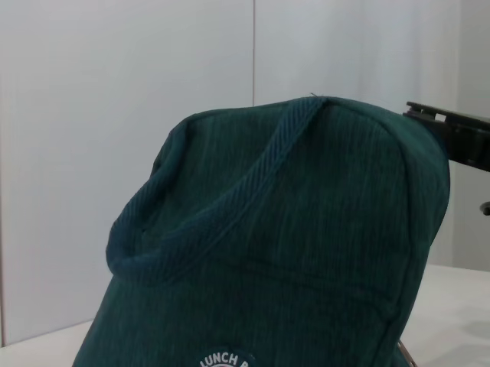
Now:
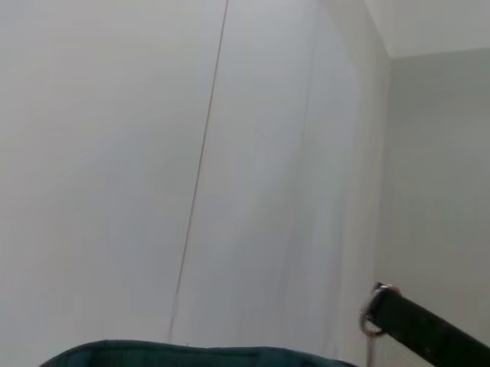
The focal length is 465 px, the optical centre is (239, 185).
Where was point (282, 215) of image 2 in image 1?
[352, 43]
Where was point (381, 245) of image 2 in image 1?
[468, 63]
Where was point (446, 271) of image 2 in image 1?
out of view
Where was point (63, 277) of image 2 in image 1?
[154, 122]
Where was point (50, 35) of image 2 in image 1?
out of view
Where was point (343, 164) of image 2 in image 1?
out of view
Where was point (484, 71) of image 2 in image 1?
out of view
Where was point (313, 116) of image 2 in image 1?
out of view
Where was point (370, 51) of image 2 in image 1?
out of view
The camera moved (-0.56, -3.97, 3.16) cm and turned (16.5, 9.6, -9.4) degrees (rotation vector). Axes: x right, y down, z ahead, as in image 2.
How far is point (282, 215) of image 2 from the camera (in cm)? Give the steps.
In image 1: (352, 43)
Lens distortion: small
Corrected for the turn = (352, 43) rotated by (-16.5, -9.6, 9.4) degrees = (279, 195)
Disparity in y = 195 - 215 = -20 px
Pixels from centre = 195 - 185 = 10 px
Depth = (focal length · move down - pixels from centre · move ahead) / disparity = (465 · (-3.97) - 10 · 3.16) / (-20) = (-1846.05 - 31.6) / (-20) = -1877.65 / (-20) = 93.9 cm
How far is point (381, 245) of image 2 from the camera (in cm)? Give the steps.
In image 1: (468, 63)
Lens distortion: small
Corrected for the turn = (468, 63) rotated by (-16.5, -9.6, 9.4) degrees = (379, 232)
Disparity in y = 232 - 245 = -13 px
Pixels from centre = 232 - 185 = 47 px
Depth = (focal length · move down - pixels from centre · move ahead) / disparity = (465 · (-3.97) - 47 · 3.16) / (-13) = (-1846.05 - 148.52) / (-13) = -1994.57 / (-13) = 153.4 cm
